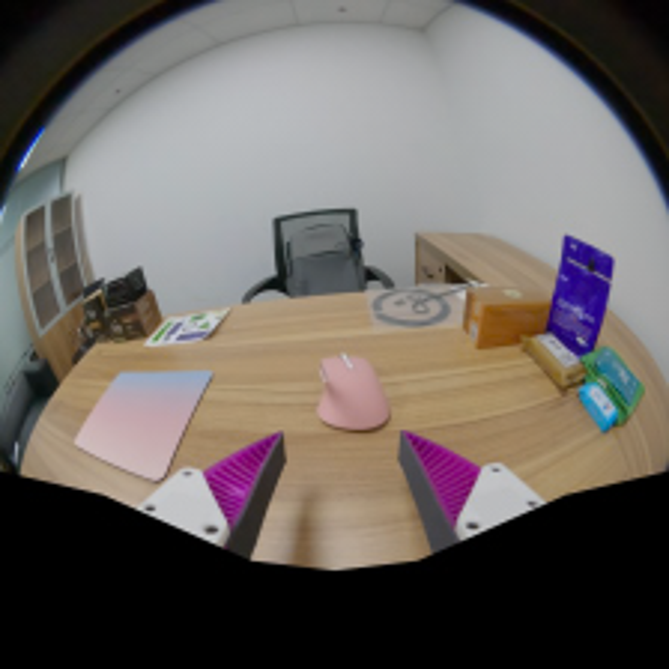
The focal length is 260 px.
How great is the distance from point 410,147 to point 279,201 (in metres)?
0.918

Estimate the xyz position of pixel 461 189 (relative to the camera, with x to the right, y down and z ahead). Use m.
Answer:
(0.843, -0.962, 1.395)

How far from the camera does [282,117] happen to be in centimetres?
118.7

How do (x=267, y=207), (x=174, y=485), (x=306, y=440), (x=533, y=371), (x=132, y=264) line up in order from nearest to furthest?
(x=174, y=485) → (x=306, y=440) → (x=533, y=371) → (x=267, y=207) → (x=132, y=264)

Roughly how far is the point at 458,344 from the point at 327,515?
1.030 ft

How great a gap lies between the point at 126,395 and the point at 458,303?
0.670 m

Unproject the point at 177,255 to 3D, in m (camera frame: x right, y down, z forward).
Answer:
(-1.173, -0.587, 1.630)

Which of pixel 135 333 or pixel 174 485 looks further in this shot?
pixel 135 333

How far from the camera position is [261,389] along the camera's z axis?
1.123 ft

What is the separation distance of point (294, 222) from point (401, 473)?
1.241 meters

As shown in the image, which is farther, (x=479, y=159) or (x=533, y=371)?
(x=479, y=159)

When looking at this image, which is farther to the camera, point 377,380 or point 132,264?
point 132,264

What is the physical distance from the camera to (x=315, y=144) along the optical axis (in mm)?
1296

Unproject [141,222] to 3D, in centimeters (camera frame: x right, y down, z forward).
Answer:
(-150.8, -87.0, 146.5)

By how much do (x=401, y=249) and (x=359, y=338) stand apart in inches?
54.81

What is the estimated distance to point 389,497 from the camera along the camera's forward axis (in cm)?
19.6

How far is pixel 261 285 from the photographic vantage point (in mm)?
1148

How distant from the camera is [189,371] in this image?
388 mm

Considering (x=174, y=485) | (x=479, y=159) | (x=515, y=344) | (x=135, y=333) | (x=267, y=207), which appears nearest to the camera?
(x=174, y=485)

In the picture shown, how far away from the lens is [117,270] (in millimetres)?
1638

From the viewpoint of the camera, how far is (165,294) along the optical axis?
1.778 m

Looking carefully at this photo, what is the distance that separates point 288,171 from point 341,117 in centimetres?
50.5

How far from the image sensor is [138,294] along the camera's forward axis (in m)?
0.507
